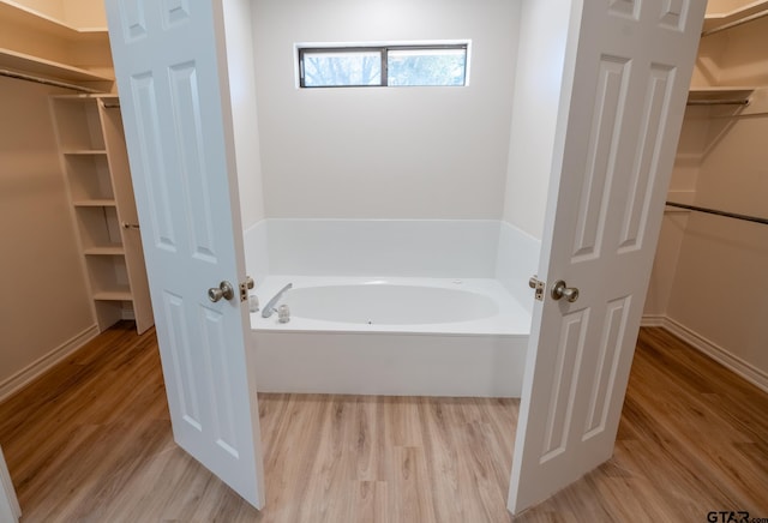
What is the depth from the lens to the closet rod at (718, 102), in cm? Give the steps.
Edges: (687, 103), (749, 102)
Actual span across the view ≈ 39.8 cm
Apparent span = √((749 - 687)² + (103 - 102)²) = 62 px
Focal length ≈ 360 px
Depth = focal length · actual span / apparent span = 360 · 39.8 / 62 = 231.1 cm
